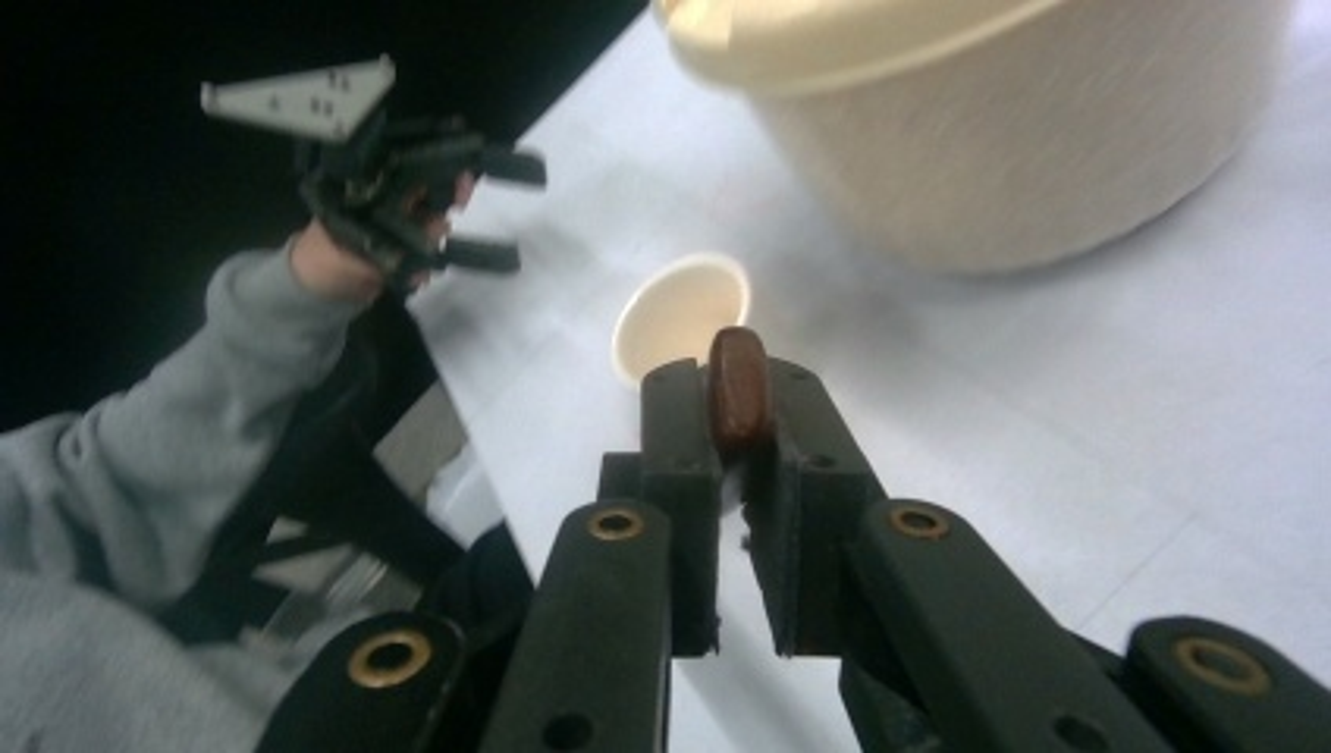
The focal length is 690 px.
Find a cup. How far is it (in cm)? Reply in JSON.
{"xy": [692, 302], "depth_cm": 29.4}
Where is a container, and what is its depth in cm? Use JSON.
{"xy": [996, 127], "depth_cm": 19.7}
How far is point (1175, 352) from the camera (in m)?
0.224
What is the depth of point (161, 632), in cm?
41.3
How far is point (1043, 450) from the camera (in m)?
0.232
